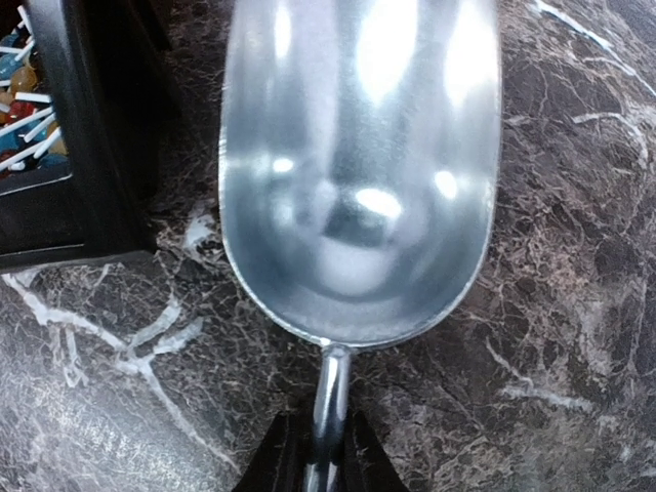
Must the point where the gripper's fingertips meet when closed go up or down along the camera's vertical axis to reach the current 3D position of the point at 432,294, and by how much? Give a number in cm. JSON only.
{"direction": "up", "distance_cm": 3.9}

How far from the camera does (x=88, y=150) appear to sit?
2.26 inches

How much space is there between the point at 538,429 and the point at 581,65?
0.17 meters

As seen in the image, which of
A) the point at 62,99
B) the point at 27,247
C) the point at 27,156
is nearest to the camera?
the point at 62,99

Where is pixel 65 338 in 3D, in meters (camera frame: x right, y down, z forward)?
(-0.089, 0.032, 0.099)

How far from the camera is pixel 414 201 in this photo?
96 millimetres

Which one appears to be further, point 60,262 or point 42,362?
point 42,362

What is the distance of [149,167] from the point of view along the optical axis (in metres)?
0.10

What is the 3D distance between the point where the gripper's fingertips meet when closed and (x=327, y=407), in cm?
1.5

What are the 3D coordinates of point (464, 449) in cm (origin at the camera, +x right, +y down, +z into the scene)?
(4.8, 6.6, 9.5)

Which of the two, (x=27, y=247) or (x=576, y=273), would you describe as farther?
(x=576, y=273)

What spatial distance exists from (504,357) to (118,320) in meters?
0.13

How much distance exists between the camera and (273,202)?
0.313ft

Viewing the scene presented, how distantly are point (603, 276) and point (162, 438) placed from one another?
171 millimetres

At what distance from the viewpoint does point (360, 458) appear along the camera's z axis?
0.07 m

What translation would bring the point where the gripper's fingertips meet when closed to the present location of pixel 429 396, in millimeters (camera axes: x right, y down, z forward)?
(34, -6, 5)

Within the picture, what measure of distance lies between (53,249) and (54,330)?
49 mm

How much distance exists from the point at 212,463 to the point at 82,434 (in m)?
0.05

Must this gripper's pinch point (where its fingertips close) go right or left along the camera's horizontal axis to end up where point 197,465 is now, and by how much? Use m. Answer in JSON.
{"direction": "left", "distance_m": 0.039}

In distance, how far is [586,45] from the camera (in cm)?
13.1

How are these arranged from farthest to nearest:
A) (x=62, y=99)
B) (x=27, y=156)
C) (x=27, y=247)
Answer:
1. (x=27, y=156)
2. (x=27, y=247)
3. (x=62, y=99)

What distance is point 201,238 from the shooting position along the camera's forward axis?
0.350ft

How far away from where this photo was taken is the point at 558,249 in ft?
0.36

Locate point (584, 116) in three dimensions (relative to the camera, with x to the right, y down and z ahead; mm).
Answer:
(122, -60, 121)

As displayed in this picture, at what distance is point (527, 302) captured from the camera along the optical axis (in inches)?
4.13

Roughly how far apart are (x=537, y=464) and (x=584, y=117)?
5.80 inches

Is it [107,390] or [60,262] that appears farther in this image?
[107,390]
